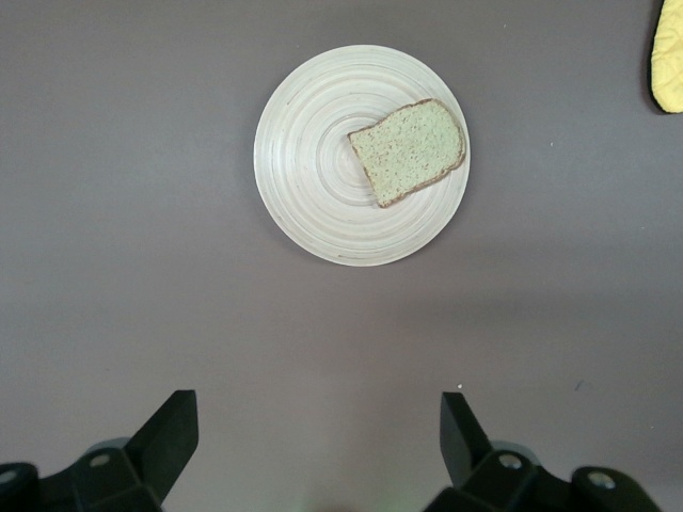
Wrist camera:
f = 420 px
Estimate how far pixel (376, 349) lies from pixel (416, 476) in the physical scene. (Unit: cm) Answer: 23.2 cm
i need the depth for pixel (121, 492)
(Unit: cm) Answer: 8.8 cm
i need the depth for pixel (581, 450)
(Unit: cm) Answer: 66.9 cm
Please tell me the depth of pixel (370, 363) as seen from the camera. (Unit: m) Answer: 0.661 m
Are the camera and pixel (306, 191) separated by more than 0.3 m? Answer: Yes
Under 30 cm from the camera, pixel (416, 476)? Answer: No
